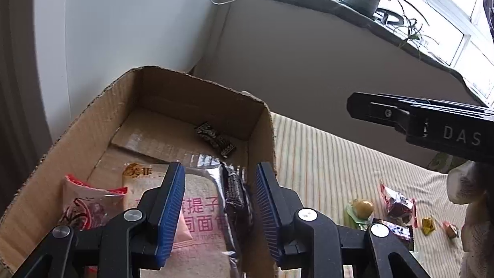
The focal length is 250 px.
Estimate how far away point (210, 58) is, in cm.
82.6
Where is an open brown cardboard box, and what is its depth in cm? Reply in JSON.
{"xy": [266, 143], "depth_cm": 24.6}
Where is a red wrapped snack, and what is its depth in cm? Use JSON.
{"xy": [399, 201], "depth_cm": 25.0}
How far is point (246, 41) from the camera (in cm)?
76.8
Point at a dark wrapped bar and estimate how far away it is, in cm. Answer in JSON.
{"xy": [237, 195], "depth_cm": 19.1}
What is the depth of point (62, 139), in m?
0.16
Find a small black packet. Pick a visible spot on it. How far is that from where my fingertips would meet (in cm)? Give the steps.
Where the fingertips would meet: at (219, 169), depth: about 13.1 cm
Small black packet: at (216, 139), depth: about 28.3 cm
Forward = object depth - fingertip depth = 28.3 - 13.1 = 15.2 cm
Right of the fingertips: about -0.4 cm
Down from the fingertips: about 0.5 cm
Total distance = sqrt(forward^2 + right^2 + down^2) = sqrt(15.2^2 + (-0.4)^2 + 0.5^2) = 15.2 cm
